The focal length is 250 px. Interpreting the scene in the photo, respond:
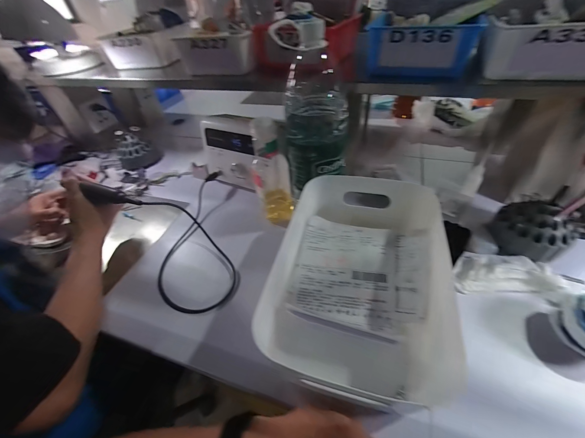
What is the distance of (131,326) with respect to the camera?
0.38 metres

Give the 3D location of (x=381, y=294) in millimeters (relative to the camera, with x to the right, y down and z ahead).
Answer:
(129, 108, 364)

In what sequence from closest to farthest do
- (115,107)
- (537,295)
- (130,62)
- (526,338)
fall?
(526,338) → (537,295) → (130,62) → (115,107)

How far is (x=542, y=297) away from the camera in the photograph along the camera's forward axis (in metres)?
0.36

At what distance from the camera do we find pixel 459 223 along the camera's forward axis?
1.486ft

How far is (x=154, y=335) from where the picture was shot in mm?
373

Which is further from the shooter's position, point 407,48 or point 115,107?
point 115,107

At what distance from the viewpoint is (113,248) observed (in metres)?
0.51

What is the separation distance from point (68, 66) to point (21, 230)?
1.339 feet

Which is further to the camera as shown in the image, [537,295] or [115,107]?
[115,107]

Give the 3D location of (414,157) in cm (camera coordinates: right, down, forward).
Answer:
(31.2, -15.7, 64.7)

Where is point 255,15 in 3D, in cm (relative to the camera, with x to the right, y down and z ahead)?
(-7.5, -41.8, 51.8)

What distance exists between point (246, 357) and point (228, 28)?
23.94 inches

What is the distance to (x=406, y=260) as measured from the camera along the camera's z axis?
0.38 m

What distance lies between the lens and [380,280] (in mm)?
379

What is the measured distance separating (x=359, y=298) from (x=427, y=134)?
0.59 m

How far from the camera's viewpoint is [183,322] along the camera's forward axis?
0.39 metres

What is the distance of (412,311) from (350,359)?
10.2cm

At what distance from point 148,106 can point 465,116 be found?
3.494 ft

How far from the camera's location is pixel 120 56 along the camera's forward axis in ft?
1.88

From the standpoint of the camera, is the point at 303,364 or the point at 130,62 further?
the point at 130,62

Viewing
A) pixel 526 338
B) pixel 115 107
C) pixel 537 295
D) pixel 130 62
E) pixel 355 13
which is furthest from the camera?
pixel 115 107

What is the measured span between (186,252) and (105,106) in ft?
2.12
